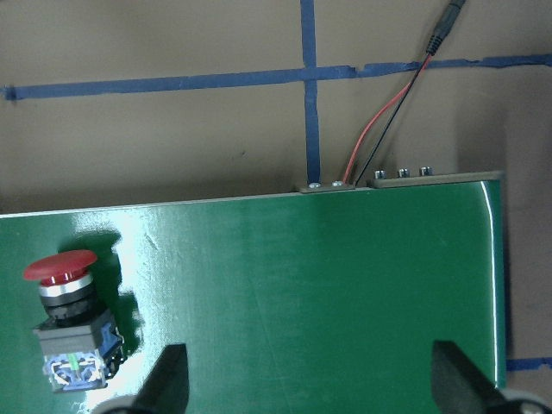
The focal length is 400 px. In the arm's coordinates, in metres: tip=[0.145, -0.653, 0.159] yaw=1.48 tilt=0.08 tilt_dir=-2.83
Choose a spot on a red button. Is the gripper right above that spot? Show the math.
Red button: at (64, 267)
Spot straight below the gripper: (302, 297)
Offset right in the picture ≈ -0.141 m
Offset up in the picture ≈ 0.023 m
Picture right, in the arm's axes = (cos(yaw), sin(yaw)) = (cos(1.48), sin(1.48)) = (0.091, 0.996)
Picture up, in the arm's axes = (-sin(yaw), cos(yaw)) = (-0.996, 0.091)
Move = offset right × picture right + offset up × picture up = -0.141 × (0.091, 0.996) + 0.023 × (-0.996, 0.091) = (-0.036, -0.138) m
Goal = tip + move = (0.145, -0.653) + (-0.036, -0.138) = (0.109, -0.791) m
Length of the move = √((-0.036)² + (-0.138)²) = 0.143 m
Lined up (within 0.02 m)? 0.143 ≥ 0.02, so no
